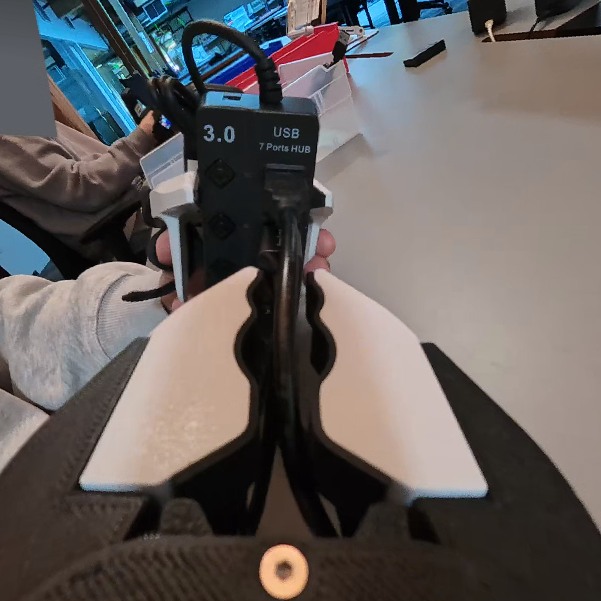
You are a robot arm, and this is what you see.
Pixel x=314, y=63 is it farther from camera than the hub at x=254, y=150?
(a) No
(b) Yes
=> (b) Yes
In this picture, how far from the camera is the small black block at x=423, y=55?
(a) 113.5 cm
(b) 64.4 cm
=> (b) 64.4 cm
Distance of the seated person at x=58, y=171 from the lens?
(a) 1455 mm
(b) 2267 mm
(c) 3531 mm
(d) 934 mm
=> (d) 934 mm
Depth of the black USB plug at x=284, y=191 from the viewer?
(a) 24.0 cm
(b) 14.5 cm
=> (b) 14.5 cm
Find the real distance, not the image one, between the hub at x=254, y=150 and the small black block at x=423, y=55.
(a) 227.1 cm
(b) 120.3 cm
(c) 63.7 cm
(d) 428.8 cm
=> (c) 63.7 cm
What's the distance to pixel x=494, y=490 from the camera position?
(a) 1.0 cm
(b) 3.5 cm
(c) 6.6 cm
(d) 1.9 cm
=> (c) 6.6 cm
